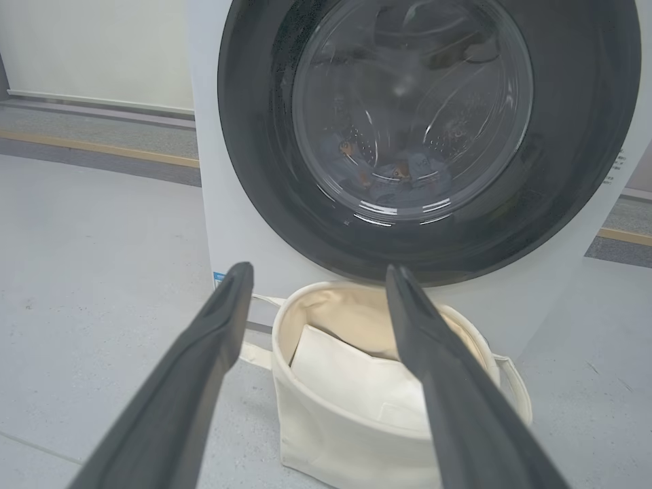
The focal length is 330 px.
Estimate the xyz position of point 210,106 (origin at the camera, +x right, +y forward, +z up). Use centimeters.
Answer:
(-16.6, 47.5, 19.8)

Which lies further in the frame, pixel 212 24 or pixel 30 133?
pixel 30 133

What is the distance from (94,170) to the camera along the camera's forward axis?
1469 mm

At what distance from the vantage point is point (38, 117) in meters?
1.681

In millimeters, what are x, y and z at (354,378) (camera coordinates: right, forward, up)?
(48, 567, -227)

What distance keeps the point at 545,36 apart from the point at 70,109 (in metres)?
2.198

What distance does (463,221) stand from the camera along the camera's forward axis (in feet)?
1.510

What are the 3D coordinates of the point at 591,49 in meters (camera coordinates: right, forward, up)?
(0.268, 0.316, 0.198)

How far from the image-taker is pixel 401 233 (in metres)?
0.492

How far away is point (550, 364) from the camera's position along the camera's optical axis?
71.0cm

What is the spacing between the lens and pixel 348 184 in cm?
51.8

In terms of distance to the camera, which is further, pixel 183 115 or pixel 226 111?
pixel 183 115

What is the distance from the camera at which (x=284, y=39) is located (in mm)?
403

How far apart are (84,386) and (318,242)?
0.520 metres

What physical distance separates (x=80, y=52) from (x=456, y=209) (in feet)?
6.562

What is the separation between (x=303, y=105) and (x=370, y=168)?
13.6 centimetres

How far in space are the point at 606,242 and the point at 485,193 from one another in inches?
37.06

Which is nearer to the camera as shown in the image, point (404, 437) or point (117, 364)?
point (404, 437)

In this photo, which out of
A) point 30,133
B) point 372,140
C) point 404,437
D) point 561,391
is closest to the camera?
point 404,437

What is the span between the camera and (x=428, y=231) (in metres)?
0.480

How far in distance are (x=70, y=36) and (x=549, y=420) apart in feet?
7.647

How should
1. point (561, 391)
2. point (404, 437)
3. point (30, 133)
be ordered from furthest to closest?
point (30, 133) > point (561, 391) > point (404, 437)

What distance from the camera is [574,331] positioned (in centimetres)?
79.4
